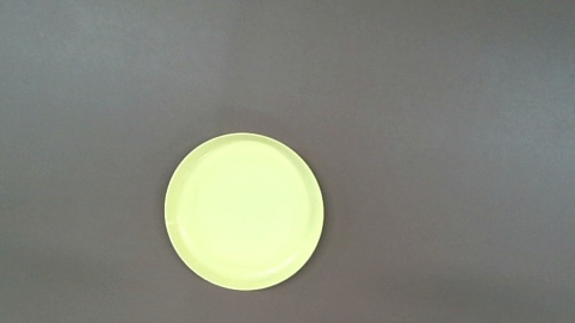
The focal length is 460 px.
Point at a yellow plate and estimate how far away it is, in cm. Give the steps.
Location: (242, 199)
Edge pixels: (165, 212), (322, 212)
Apparent span = 322 - 165 = 157 px
Real span ≈ 18.5 cm
Depth = focal length · real span / apparent span = 460 · 18.5 / 157 = 54.2 cm
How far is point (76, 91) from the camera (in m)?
0.537
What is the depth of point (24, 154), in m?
0.551
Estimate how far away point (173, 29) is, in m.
0.522
